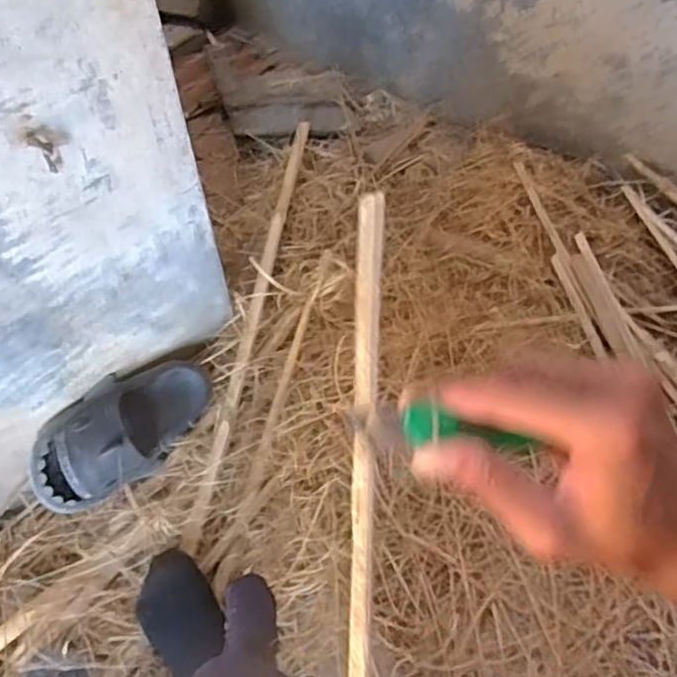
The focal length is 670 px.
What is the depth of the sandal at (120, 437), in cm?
95.4
